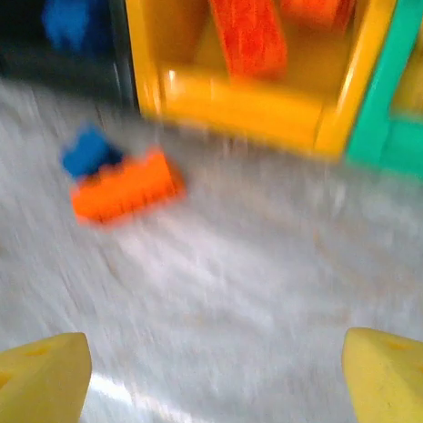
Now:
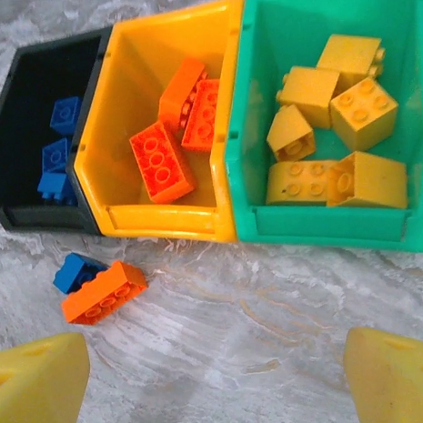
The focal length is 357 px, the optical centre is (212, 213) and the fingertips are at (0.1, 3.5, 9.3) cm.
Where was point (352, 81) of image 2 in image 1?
out of view
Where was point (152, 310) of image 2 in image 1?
[189, 222]
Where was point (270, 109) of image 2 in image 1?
out of view
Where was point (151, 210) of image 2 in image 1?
[227, 89]
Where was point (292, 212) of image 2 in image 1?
out of view
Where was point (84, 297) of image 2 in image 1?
[103, 194]
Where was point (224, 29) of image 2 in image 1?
out of view
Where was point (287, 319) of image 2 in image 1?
[370, 267]
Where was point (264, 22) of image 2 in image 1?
out of view
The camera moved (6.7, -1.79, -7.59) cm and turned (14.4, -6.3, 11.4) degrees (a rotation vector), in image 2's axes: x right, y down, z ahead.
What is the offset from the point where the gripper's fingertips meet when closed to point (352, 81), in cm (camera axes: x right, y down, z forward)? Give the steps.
Match in image 1: out of view, so can't triangulate
Depth ≈ 26.6 cm
Right of the camera ≈ 10.6 cm
Down from the camera ≈ -9.9 cm
From the fingertips = (right, down, depth) - fingertips = (10.6, -9.9, 26.6) - (0.1, 3.5, 9.3) = (10.5, -13.4, 17.3) cm
Would the fingertips close on that exact spot? no
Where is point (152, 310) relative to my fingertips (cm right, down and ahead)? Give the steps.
Match in image 1: (189, 222)
Lens distortion: small
With the camera's turn undone = (189, 222) rotated by (-14.4, 6.3, -11.4) degrees = (240, 314)
Parallax in x = 240 - 152 = 88 px
Pixels from centre = 240 - 212 = 28 px
Depth = (focal length * move right - pixels from centre * move ahead) / parallax = (357 * 6.7 - 28 * (-7.59)) / 88 = (2391.9 - (-212.52)) / 88 = 2604.42 / 88 = 29.6 cm
Right of the camera = (x - centre x) * depth / focal length = (152 - 212) * 29.6 / 357 = -5.0 cm
Down from the camera = (y - centre y) * depth / focal length = (310 - 213) * 29.6 / 357 = 8.0 cm
From the fingertips = (right, down, depth) - fingertips = (-5.0, 8.0, 29.6) - (0.1, 3.5, 9.3) = (-5.1, 4.5, 20.3) cm
Would the fingertips close on that exact spot? no
